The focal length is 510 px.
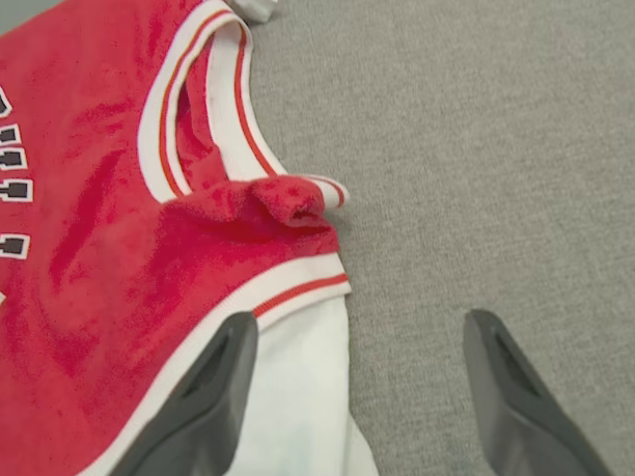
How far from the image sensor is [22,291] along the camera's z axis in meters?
0.213

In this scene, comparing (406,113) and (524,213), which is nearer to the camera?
(524,213)

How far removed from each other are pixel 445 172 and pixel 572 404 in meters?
0.105

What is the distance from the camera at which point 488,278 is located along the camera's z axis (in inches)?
7.34

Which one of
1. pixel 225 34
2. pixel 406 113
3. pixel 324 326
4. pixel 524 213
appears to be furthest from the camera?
pixel 225 34

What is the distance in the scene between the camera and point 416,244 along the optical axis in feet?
0.653

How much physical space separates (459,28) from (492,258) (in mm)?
143

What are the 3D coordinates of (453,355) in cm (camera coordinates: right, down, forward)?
(4.8, 4.1, 17.4)

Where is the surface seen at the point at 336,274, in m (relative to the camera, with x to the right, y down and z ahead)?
(0.007, 0.013, 0.186)

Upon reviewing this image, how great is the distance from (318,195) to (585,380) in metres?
0.109

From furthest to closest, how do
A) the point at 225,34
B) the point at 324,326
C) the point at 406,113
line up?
the point at 225,34 > the point at 406,113 > the point at 324,326

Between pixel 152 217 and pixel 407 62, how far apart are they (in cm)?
15.4

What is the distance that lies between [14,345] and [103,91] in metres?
0.133

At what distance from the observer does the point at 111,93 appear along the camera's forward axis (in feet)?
0.866

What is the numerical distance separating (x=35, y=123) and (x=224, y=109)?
94 mm

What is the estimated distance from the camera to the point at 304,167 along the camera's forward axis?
231 millimetres

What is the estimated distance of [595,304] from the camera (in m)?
0.175

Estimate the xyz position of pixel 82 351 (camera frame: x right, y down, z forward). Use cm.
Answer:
(-8.4, 4.1, 18.5)

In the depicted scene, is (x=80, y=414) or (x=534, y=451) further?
(x=80, y=414)

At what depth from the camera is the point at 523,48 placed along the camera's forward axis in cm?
25.3

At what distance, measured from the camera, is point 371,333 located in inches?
7.19

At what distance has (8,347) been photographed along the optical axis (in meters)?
0.195

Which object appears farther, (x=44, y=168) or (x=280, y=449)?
(x=44, y=168)
